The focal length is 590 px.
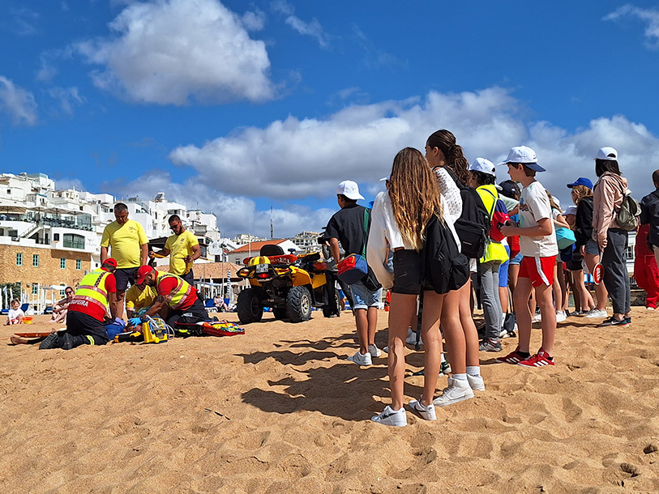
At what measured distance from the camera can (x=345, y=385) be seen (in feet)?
14.0

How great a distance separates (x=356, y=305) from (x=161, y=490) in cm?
237

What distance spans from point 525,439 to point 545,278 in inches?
59.3

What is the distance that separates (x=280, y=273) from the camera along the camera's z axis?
1002 cm

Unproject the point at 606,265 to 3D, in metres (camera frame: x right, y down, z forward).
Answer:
(2.72, 0.18, 5.71)

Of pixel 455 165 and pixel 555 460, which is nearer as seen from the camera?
pixel 555 460

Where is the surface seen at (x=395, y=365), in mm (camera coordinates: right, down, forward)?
(381, 680, 3329)

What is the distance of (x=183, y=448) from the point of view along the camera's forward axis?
343cm

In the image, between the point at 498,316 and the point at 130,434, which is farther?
the point at 498,316

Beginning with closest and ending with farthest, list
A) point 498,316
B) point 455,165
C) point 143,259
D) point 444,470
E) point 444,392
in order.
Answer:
point 444,470
point 444,392
point 455,165
point 498,316
point 143,259

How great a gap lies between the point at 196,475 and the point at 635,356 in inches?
125

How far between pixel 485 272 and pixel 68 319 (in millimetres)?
4785

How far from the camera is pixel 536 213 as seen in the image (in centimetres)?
419

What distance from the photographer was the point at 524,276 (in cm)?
435

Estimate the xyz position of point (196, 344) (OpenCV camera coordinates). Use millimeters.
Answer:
(-1410, 1039, 6208)

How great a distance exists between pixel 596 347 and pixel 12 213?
71.3 metres

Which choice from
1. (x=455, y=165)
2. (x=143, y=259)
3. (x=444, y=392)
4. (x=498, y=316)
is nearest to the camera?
(x=444, y=392)

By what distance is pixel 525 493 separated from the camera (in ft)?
8.23

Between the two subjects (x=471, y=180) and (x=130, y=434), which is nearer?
(x=130, y=434)

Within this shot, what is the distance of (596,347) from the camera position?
453 cm

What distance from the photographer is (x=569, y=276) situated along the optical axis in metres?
8.35

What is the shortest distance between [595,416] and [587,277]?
7614mm

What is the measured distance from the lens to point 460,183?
3.91 meters
